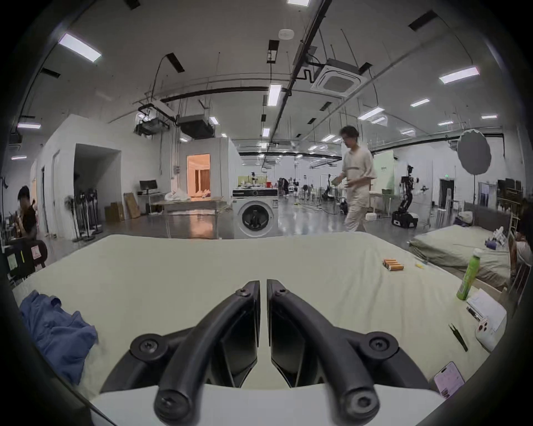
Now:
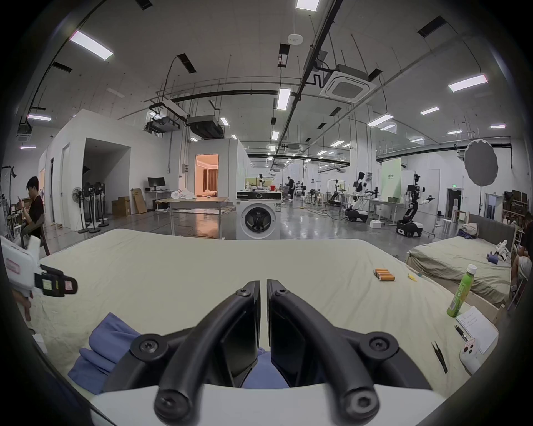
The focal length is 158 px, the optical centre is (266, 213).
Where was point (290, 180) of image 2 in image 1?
[280, 178]
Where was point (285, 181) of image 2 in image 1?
[277, 178]
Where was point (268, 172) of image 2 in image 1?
[259, 170]
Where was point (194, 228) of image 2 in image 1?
[189, 230]
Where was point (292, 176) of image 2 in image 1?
[283, 173]
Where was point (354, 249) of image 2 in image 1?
[358, 241]
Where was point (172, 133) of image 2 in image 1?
[162, 134]
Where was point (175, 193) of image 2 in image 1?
[168, 195]
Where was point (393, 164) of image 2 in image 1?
[385, 157]
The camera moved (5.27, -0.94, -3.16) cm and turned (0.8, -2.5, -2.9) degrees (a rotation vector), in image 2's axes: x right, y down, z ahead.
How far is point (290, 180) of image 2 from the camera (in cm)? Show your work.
In image 1: (280, 178)
Lens distortion: small
Corrected for the turn = (280, 178) rotated by (-0.8, 2.5, 2.9) degrees = (289, 181)
Shift in x = 289 − 290 = -1 px, too small to triangulate
Estimated depth ≈ 737.3 cm
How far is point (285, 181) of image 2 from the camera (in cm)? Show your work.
In image 1: (277, 178)
Lens distortion: small
Corrected for the turn = (277, 178) rotated by (-0.8, 2.5, 2.9) degrees = (286, 181)
Shift in x = 286 − 285 = 1 px, too small to triangulate
Estimated depth ≈ 775.4 cm
